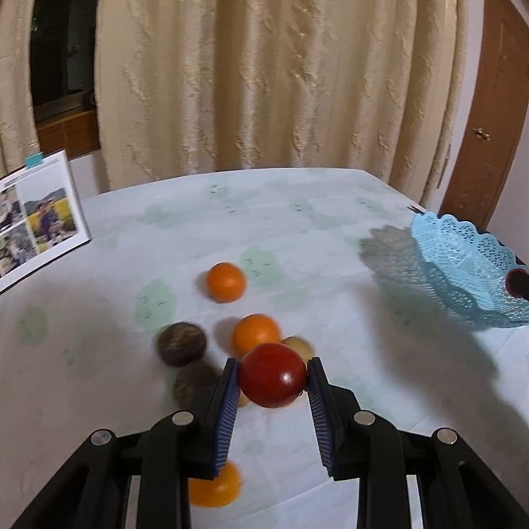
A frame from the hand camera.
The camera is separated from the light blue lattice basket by 34 cm.
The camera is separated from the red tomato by 10 cm.
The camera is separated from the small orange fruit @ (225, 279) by 25 cm.
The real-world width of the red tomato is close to 3 cm.
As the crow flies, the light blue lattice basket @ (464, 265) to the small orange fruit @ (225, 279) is 35 cm.
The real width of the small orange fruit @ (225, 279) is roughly 4 cm.
